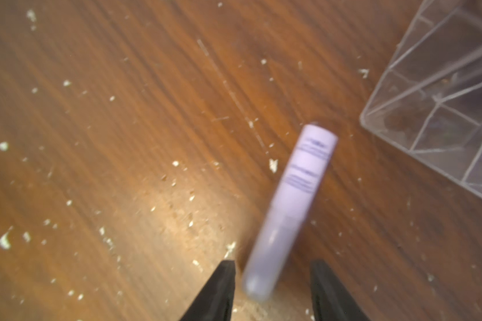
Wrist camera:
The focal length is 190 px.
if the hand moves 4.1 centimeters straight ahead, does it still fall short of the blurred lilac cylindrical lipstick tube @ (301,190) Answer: No
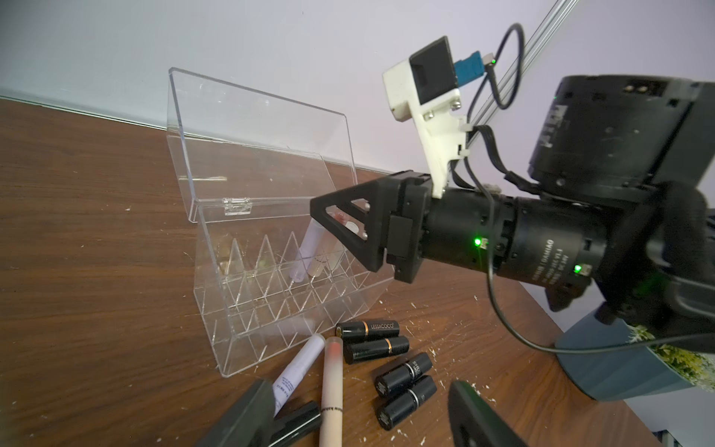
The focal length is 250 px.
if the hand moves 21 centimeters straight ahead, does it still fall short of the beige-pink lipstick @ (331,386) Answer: No
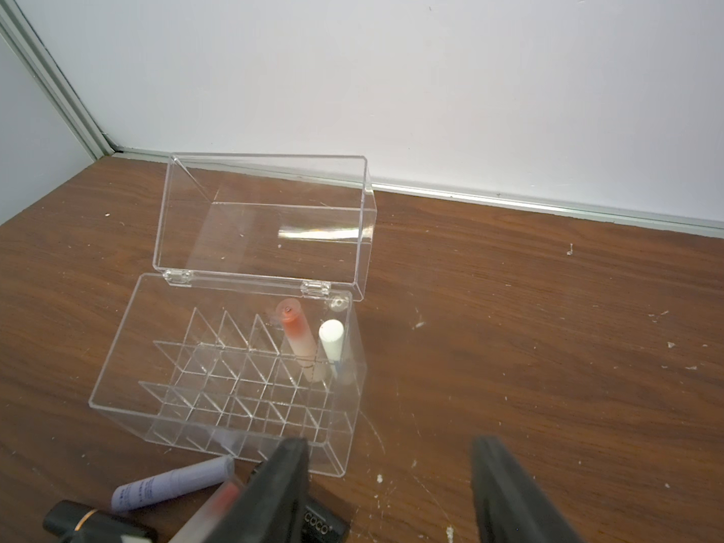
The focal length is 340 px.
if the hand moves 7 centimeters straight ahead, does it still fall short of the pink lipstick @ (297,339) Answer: Yes
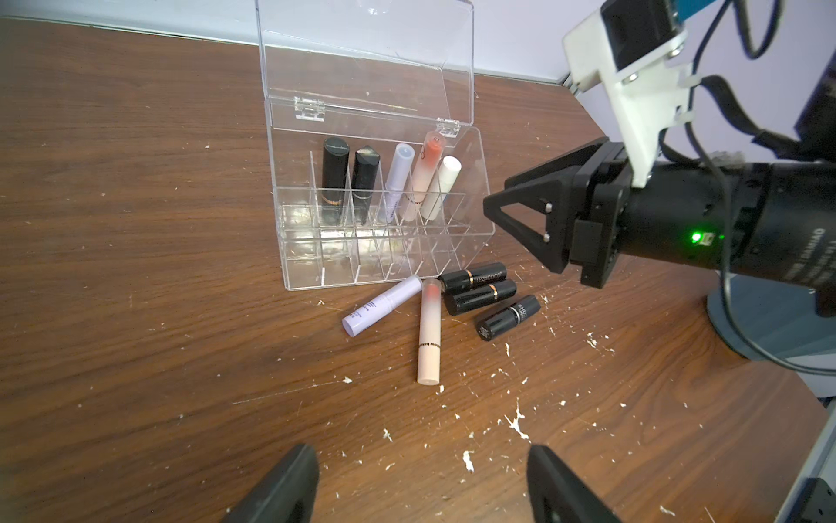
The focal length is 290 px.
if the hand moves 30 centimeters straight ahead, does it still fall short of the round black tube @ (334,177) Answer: No
